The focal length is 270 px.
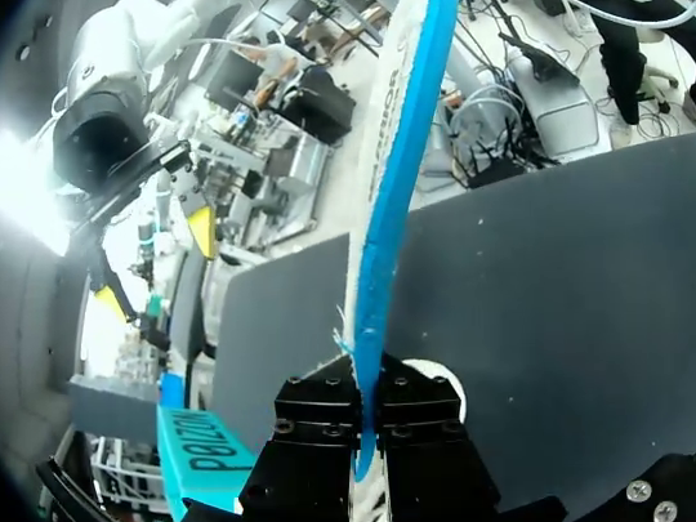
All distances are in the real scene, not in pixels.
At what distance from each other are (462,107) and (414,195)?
0.498 meters

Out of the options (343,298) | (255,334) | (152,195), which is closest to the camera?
(343,298)

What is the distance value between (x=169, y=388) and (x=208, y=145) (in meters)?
1.726

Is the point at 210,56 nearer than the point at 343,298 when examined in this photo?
No

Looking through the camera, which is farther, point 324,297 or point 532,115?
point 532,115

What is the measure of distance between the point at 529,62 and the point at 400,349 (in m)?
1.068

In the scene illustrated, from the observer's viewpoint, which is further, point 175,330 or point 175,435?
point 175,330

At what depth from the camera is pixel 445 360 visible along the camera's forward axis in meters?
0.199

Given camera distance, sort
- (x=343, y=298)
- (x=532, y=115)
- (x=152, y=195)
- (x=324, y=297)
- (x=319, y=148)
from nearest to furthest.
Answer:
(x=343, y=298) → (x=324, y=297) → (x=532, y=115) → (x=152, y=195) → (x=319, y=148)

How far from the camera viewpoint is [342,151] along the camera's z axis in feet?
6.702

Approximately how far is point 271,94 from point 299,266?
209.7 centimetres

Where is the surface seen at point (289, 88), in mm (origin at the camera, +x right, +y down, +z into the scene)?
(-500, -1395, 1856)

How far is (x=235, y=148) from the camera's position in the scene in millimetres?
1928

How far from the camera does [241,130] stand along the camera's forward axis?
2.126 m

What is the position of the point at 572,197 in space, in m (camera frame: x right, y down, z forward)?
(0.171, -0.049, 0.152)

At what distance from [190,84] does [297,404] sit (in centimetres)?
654.2

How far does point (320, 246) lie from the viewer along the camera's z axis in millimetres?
397

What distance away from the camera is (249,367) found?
0.464 metres

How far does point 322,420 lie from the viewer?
0.072m

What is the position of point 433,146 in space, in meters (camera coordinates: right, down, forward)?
(0.304, -0.415, 0.885)

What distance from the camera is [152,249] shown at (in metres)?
1.197

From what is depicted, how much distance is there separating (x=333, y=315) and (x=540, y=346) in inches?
9.11

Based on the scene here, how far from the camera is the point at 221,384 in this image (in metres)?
0.564
